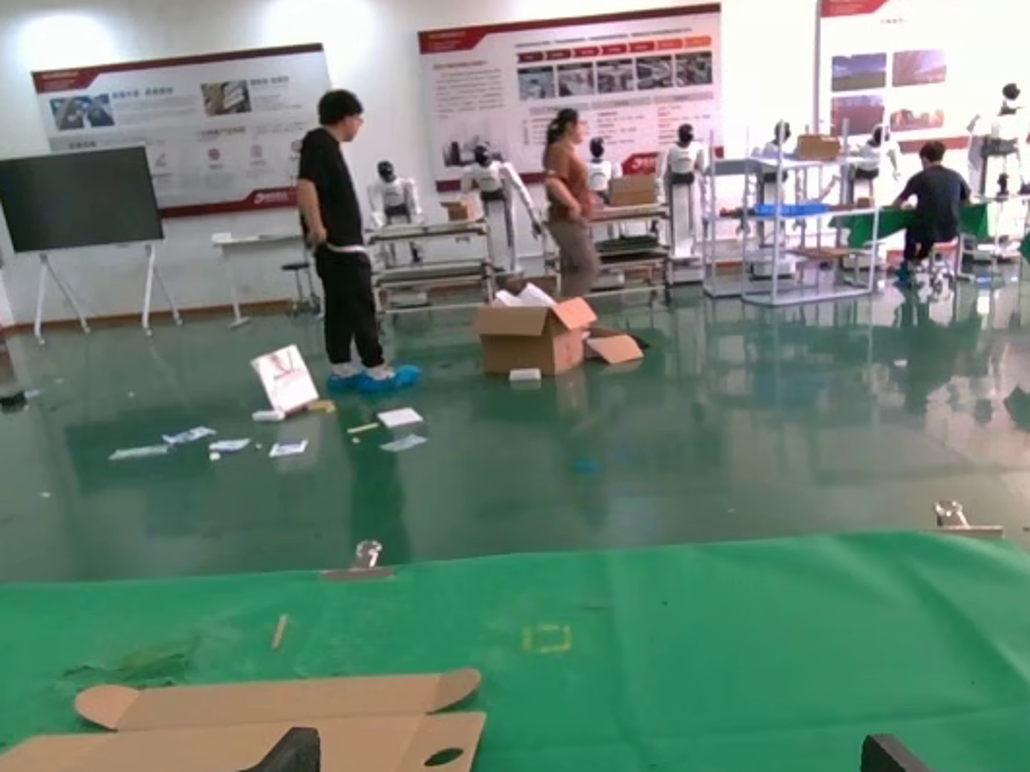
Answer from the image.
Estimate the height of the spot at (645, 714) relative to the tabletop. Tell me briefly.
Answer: It's 0.0 inches up.
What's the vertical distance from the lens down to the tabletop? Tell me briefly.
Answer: It's 13.7 inches up.
